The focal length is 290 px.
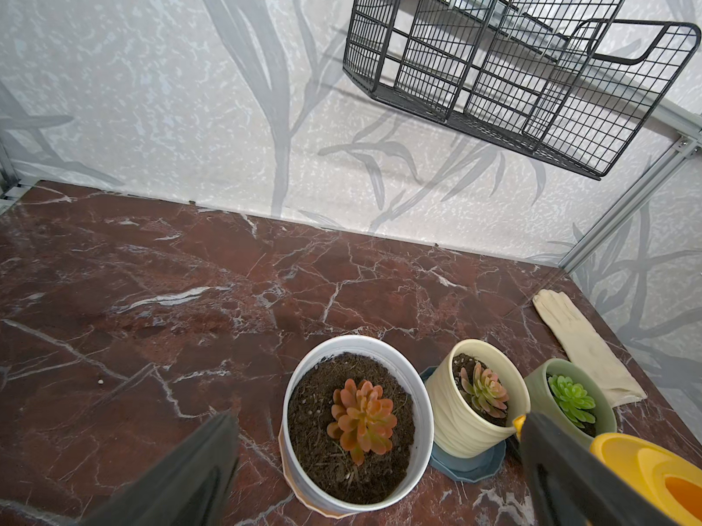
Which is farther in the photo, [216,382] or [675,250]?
[675,250]

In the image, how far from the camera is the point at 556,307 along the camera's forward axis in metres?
0.621

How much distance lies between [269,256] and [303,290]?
0.082m

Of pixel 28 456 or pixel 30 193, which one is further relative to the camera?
pixel 30 193

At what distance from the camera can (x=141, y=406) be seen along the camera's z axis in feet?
1.036

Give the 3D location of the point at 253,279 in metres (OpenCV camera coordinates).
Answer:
(-0.145, 0.024, 0.459)

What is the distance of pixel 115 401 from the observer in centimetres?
31.3

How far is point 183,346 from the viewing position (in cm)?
36.6

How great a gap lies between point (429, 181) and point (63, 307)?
0.575 m

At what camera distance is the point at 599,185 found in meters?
0.657

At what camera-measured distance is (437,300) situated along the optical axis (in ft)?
1.778

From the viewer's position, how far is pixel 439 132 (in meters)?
0.529

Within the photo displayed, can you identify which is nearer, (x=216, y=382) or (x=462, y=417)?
(x=462, y=417)

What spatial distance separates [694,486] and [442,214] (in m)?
0.524

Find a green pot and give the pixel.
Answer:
(536,388)

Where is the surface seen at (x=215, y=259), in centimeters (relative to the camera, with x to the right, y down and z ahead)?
(-20.2, -0.5, 46.5)

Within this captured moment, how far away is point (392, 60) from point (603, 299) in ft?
2.516

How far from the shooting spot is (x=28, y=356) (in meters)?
0.322
